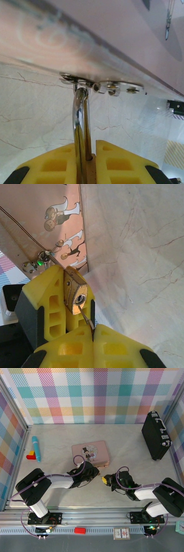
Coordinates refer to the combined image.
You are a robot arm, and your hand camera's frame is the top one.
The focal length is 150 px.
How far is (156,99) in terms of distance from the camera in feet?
1.192

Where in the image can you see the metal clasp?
(98, 85)

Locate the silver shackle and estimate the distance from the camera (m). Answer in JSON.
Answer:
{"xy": [78, 111], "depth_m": 0.069}

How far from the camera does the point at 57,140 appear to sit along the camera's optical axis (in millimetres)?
134

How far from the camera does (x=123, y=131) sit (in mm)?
242

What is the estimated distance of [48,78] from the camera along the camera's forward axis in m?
0.119

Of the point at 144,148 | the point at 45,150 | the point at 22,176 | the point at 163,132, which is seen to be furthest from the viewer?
the point at 163,132

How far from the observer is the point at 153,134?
0.389m

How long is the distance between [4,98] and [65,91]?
0.172 ft

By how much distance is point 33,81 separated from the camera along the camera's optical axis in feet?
0.356

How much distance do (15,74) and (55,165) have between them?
6.4cm

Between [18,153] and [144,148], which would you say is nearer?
[18,153]

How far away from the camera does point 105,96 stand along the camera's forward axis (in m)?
0.187

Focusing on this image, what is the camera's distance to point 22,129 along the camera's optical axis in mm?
106

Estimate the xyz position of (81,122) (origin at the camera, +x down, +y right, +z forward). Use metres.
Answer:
(0.014, -0.005, 0.069)

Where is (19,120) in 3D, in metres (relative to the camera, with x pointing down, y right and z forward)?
(0.021, -0.051, 0.104)

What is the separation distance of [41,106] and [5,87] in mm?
31

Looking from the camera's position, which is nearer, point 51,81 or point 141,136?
point 51,81

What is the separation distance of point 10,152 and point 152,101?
302mm
